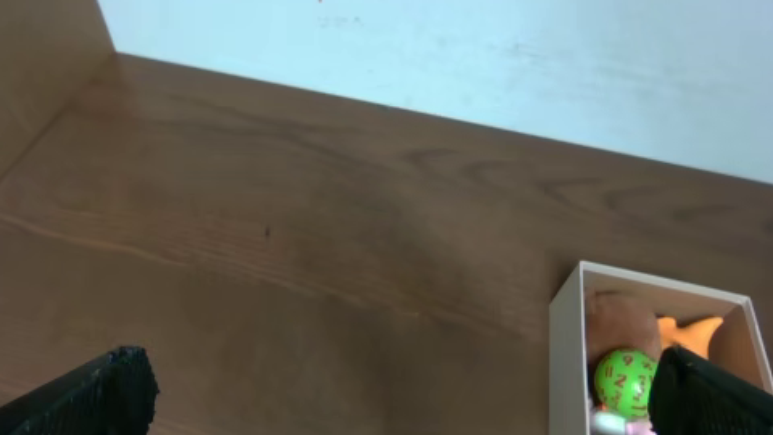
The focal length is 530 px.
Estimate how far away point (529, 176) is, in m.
0.776
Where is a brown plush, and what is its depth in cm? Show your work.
Position in the image: (620, 316)
Opposite edges: (587, 331), (657, 327)
Size in pixels = sqrt((657 - 587)**2 + (331 - 327)**2) = 70 px
Physical size ~ 7.5 cm
Distance = focal length * physical size / size in pixels = 530 * 7.5 / 70 = 56.8 cm
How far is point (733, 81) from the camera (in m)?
0.691
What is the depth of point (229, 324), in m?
0.587
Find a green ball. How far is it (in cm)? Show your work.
Position in the image: (624, 376)
Opposite edges: (618, 413), (629, 348)
Size in pixels = sqrt((629 - 618)**2 + (413 - 348)**2) = 66 px
Physical size ~ 6.1 cm
Distance = focal length * physical size / size in pixels = 530 * 6.1 / 66 = 49.0 cm
